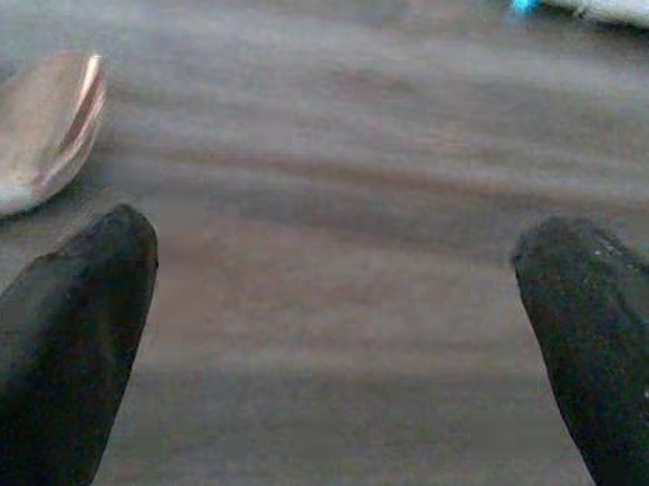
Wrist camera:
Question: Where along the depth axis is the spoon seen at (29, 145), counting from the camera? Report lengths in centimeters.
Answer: Estimated at 16.1 cm.

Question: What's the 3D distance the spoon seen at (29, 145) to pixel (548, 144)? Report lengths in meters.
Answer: About 0.189 m, straight-line.

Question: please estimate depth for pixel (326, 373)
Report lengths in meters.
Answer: It's roughly 0.136 m from the lens.

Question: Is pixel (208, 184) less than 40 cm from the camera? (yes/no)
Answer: yes

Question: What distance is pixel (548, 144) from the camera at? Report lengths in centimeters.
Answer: 22.4 cm from the camera.

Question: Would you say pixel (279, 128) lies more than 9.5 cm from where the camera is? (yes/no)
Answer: yes

